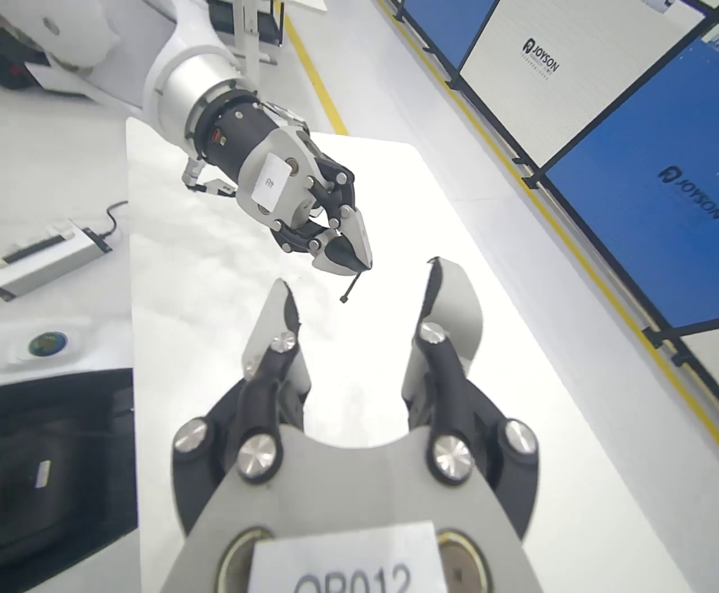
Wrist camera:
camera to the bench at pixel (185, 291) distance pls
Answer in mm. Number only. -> 304
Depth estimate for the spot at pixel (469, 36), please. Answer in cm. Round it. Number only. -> 231
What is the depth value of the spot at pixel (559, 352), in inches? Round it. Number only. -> 55
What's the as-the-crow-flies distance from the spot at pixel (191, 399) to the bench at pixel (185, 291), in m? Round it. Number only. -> 0.13
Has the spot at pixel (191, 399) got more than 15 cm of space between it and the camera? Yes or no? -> yes
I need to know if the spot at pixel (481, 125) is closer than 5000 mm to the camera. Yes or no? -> yes
